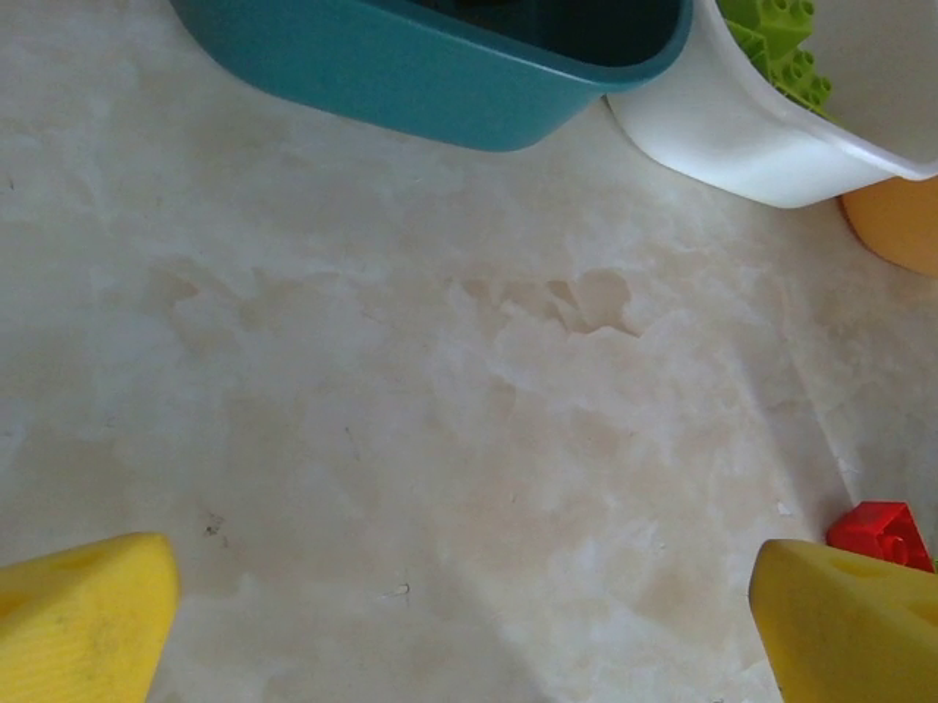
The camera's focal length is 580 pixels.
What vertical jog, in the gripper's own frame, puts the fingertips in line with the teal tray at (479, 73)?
Up by 2.9 in.

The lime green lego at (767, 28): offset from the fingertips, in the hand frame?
Right by 5.1 in, then up by 3.6 in, then forward by 8.3 in.

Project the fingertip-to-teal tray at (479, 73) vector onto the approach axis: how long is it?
Approx. 4.1 in.

